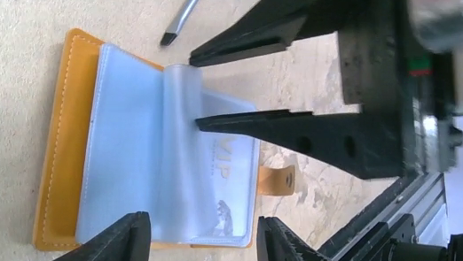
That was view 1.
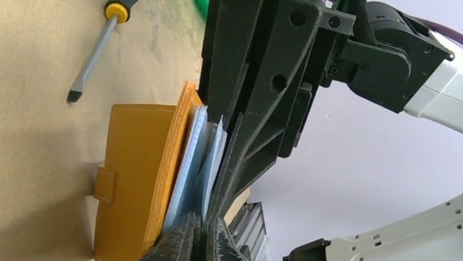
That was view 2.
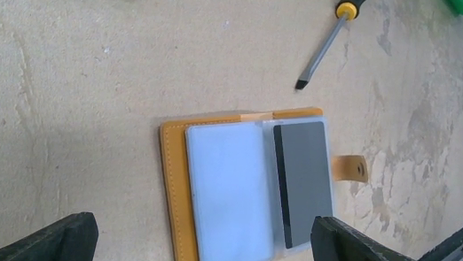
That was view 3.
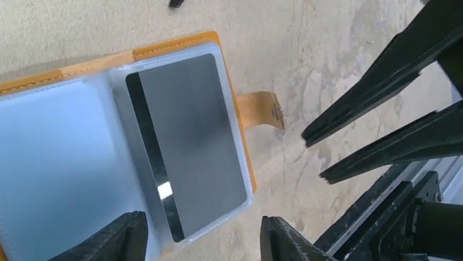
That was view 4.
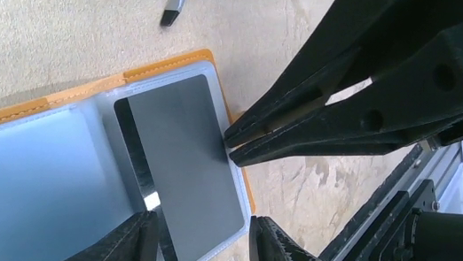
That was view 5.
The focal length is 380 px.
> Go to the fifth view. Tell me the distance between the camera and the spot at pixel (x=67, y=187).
0.144 m
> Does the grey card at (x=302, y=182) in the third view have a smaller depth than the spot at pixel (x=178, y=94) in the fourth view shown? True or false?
false
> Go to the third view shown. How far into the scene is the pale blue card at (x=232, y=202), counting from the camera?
0.232 m
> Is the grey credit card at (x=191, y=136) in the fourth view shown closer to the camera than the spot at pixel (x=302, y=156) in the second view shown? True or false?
true
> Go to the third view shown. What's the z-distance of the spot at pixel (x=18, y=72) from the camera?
0.170 m
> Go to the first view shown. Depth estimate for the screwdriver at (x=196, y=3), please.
0.251 m
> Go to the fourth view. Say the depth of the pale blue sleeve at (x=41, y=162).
0.146 m
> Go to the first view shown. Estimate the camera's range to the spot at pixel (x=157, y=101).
0.209 m
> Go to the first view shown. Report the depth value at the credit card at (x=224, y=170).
0.236 m
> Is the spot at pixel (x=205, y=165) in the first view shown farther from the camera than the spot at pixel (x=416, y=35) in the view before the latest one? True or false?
true
